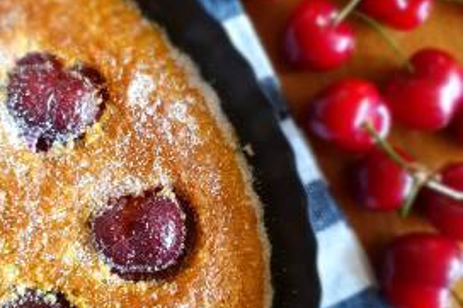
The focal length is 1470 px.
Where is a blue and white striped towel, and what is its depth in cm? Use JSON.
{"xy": [341, 252], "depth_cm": 44.5}
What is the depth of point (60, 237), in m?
0.403
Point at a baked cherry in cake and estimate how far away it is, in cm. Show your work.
Pixel: (53, 101)
Edges: (7, 92), (102, 109)
Size in the image = √((102 − 7)² + (109 − 92)²) = 97 px
True size ≈ 2.7 cm
Depth = focal length × true size ÷ size in the image = 1470 × 2.7 ÷ 97 = 40.9 cm
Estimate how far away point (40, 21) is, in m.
0.413
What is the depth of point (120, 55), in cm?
41.5
